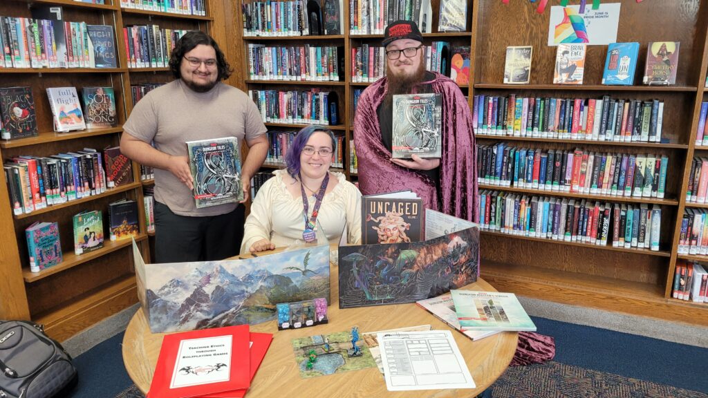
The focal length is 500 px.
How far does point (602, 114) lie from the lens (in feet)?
10.2

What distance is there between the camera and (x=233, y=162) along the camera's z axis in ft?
8.36

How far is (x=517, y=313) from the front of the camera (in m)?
1.70

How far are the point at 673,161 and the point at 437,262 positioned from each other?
2272 millimetres

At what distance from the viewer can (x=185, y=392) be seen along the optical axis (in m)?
1.32

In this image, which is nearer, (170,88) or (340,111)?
(170,88)

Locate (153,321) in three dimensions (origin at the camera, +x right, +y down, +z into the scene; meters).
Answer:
(-0.64, 0.39, 1.60)

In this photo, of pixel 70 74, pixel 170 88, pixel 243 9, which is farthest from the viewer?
pixel 243 9

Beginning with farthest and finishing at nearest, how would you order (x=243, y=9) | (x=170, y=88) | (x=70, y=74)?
(x=243, y=9) > (x=70, y=74) > (x=170, y=88)

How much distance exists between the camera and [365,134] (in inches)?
113

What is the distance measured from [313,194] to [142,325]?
0.98m

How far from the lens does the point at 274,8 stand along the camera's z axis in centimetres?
386

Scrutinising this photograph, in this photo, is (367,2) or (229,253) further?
(367,2)

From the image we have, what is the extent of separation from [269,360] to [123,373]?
5.56ft

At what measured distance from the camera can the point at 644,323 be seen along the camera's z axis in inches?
124

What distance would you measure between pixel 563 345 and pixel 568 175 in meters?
1.08

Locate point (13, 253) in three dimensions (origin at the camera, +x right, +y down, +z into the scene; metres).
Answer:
(-1.78, 0.28, 2.62)

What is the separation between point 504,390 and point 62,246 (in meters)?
2.73

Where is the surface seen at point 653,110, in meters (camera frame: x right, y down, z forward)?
(1.79, -0.53, 3.00)

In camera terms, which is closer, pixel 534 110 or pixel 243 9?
pixel 534 110

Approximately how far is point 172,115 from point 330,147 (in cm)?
87

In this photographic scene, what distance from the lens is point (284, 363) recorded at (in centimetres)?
147

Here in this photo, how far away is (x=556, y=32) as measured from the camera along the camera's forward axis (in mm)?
3258
